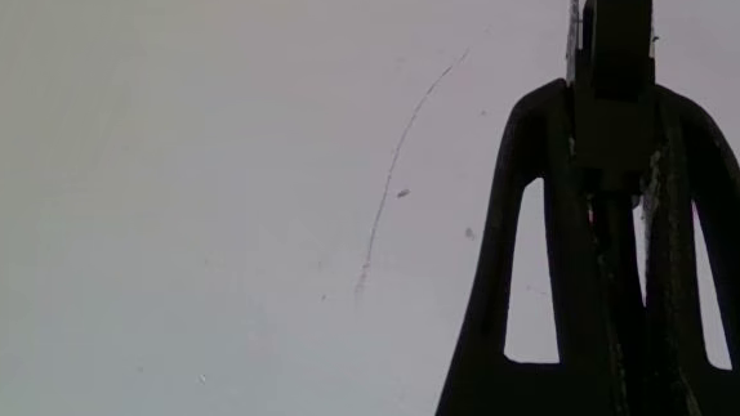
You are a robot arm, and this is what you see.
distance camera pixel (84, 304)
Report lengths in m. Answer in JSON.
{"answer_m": 0.495}
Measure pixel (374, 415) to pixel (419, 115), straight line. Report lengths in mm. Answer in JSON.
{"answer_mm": 176}
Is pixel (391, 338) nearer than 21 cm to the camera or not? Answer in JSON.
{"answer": false}
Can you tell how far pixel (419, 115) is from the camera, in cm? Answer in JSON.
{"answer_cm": 50.5}
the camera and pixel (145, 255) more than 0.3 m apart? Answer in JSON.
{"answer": true}
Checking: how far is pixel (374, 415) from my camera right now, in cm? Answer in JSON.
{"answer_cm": 49.5}
